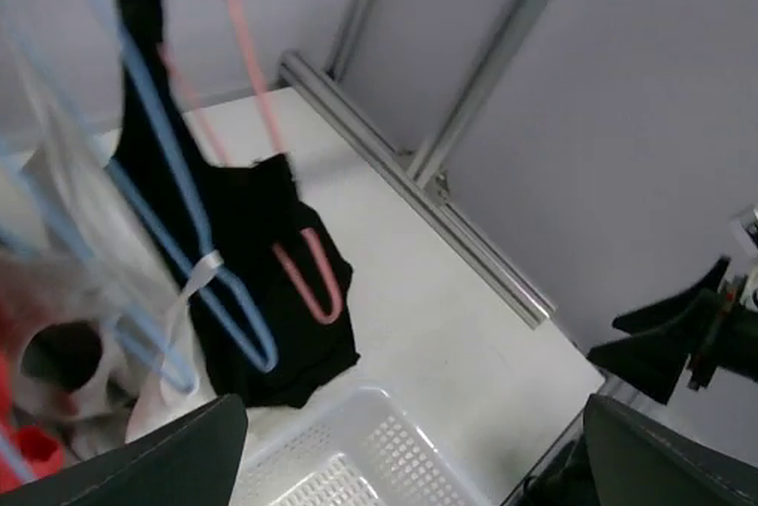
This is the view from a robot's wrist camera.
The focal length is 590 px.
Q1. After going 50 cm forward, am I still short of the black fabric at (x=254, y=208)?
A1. Nope.

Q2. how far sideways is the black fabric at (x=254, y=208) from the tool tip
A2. Left: 11.4 cm.

